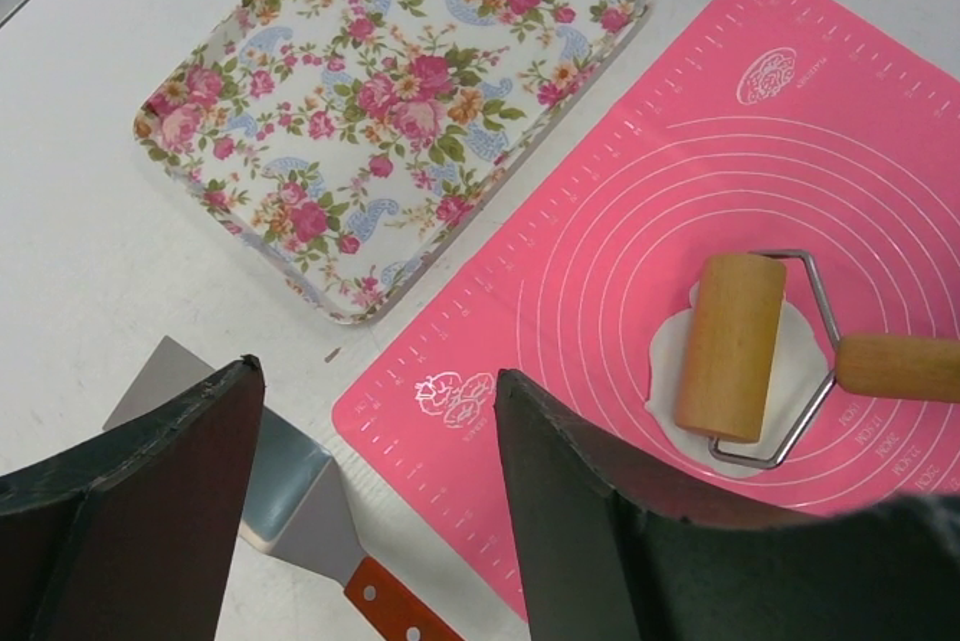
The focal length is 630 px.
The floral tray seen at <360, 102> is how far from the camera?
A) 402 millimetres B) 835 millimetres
A
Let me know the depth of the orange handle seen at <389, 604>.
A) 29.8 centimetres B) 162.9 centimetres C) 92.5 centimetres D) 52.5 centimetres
A
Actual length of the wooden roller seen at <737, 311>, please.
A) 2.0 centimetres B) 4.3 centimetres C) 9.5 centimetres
C
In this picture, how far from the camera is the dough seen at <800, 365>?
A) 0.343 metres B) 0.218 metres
A
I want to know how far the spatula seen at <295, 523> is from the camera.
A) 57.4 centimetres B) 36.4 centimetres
B
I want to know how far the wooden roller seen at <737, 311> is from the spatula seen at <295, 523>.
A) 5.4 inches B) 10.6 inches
B
